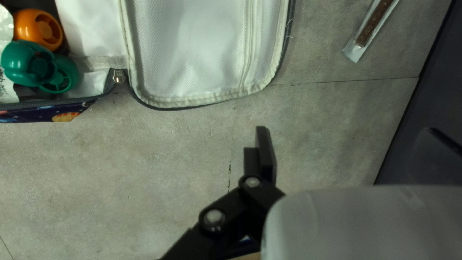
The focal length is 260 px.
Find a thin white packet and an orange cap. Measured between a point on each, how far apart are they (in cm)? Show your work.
Thin white packet: pixel (353, 50), depth ≈ 34.1 cm
Orange cap: pixel (37, 27), depth ≈ 18.9 cm
Gap across the image ≈ 30.6 cm
Depth gap = 34.1 - 18.9 = 15.2 cm
Straight-line distance = √(gap across the image² + depth gap²) = √(30.6² + 15.2²) = 34.2 cm
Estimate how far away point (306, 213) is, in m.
0.075
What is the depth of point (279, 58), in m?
0.311
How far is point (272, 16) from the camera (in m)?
0.282
